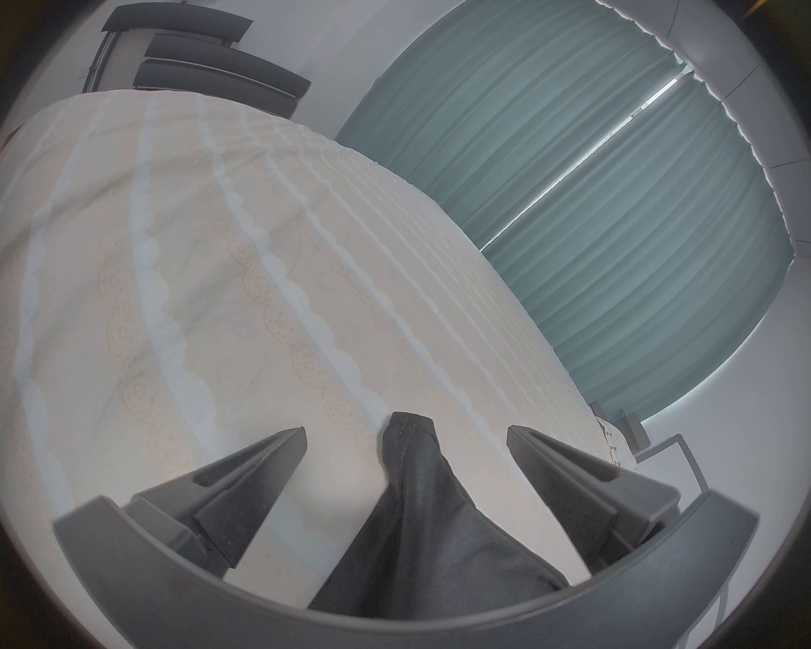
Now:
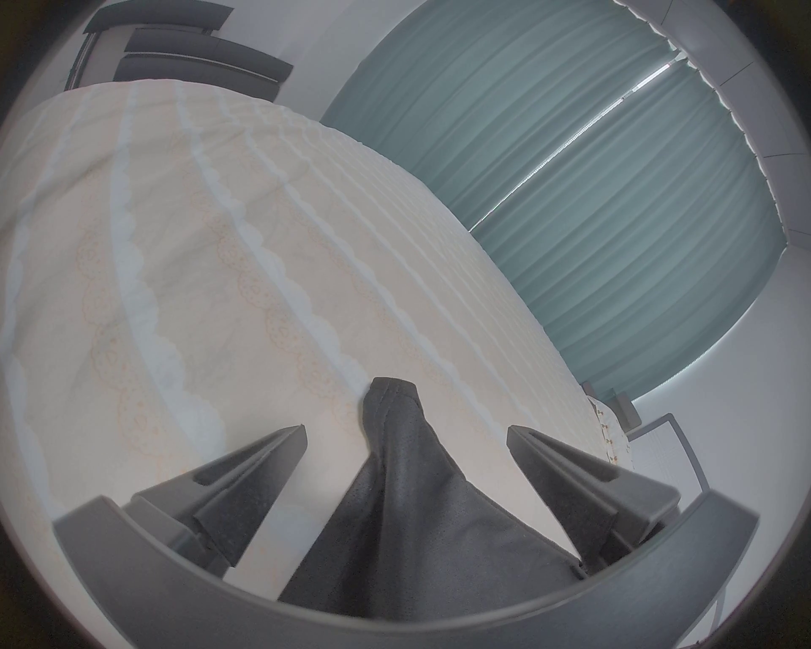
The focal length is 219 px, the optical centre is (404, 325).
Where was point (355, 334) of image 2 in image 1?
[375, 367]
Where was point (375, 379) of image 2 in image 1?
[394, 413]
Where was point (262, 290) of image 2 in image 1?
[287, 324]
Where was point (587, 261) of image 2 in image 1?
[598, 281]
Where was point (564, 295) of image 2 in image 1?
[575, 315]
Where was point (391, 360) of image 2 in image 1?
[408, 392]
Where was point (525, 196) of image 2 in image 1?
[537, 216]
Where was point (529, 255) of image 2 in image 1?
[541, 275]
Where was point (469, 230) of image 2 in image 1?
[481, 249]
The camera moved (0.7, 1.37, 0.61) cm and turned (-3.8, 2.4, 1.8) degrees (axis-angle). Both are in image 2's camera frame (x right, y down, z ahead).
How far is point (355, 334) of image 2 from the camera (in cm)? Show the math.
Match in image 1: (375, 367)
Lens distortion: small
Corrected for the turn = (375, 367) rotated by (3.8, -2.4, -1.8) degrees = (367, 353)
Shift in y = 353 - 334 = 19 px
Pixels from centre = 353 - 325 = 28 px
Depth = (focal length · move down - pixels from centre · move ahead) / shift = (219 · 1.37 - 28 · 0.61) / 19 = (300.03 - 17.08) / 19 = 282.95 / 19 = 14.9 cm
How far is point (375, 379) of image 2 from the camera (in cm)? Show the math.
Match in image 1: (394, 413)
Lens distortion: small
Corrected for the turn = (394, 413) rotated by (3.8, -2.4, -1.8) degrees = (388, 397)
Shift in y = 397 - 379 = 18 px
Pixels from centre = 397 - 325 = 72 px
Depth = (focal length · move down - pixels from centre · move ahead) / shift = (219 · 1.37 - 72 · 0.61) / 18 = (300.03 - 43.92) / 18 = 256.11 / 18 = 14.2 cm
